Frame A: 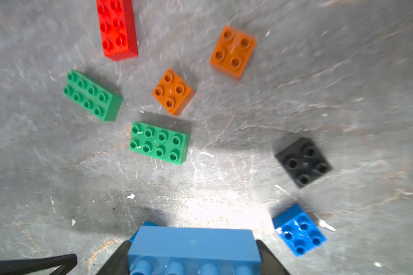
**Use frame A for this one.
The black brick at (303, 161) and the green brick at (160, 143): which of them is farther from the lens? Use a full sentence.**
As for the black brick at (303, 161) and the green brick at (160, 143), the farther away is the green brick.

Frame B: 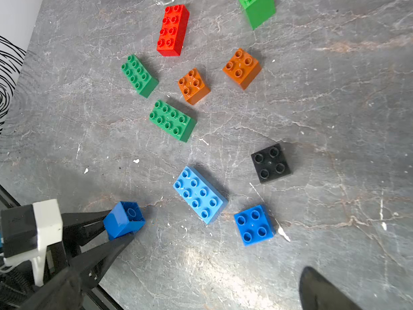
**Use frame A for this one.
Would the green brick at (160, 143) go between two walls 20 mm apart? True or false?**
false

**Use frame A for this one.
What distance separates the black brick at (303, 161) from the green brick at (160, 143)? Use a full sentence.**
The Euclidean distance from the black brick at (303, 161) to the green brick at (160, 143) measures 138 mm.

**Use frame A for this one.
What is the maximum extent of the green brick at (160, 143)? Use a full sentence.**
The physical length of the green brick at (160, 143) comes to roughly 66 mm.

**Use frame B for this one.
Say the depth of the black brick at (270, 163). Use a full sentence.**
From the lens, the black brick at (270, 163) is about 234 mm away.

